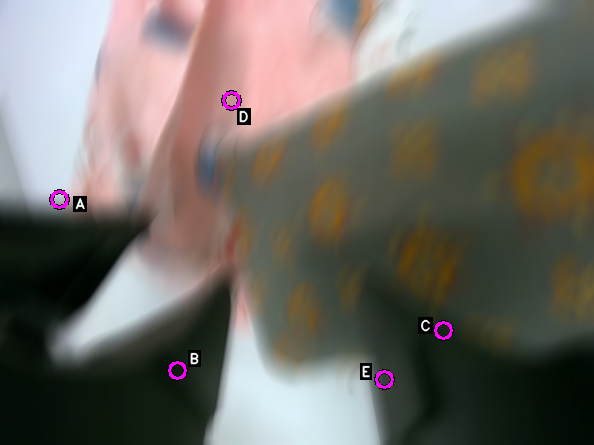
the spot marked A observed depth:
0.58m
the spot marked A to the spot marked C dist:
0.65m
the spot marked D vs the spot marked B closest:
the spot marked B
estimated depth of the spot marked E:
0.11m
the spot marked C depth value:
0.08m
